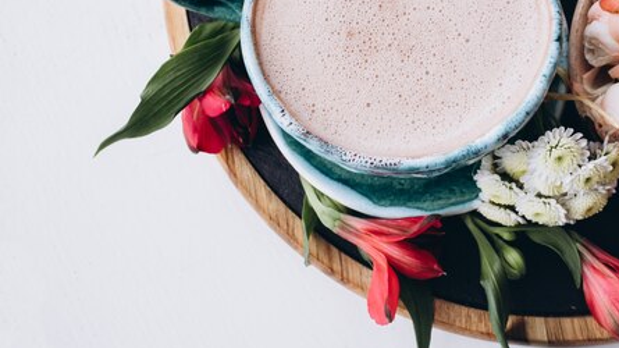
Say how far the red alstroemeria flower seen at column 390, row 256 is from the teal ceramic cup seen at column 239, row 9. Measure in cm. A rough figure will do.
The teal ceramic cup seen at column 239, row 9 lies at a distance from the red alstroemeria flower seen at column 390, row 256 of about 10 cm.
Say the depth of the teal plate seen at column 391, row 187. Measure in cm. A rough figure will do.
The teal plate seen at column 391, row 187 appears at a camera distance of 47 cm.
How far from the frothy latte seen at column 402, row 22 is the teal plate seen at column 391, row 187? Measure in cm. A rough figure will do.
Straight-line distance, the teal plate seen at column 391, row 187 to the frothy latte seen at column 402, row 22: 7 cm.
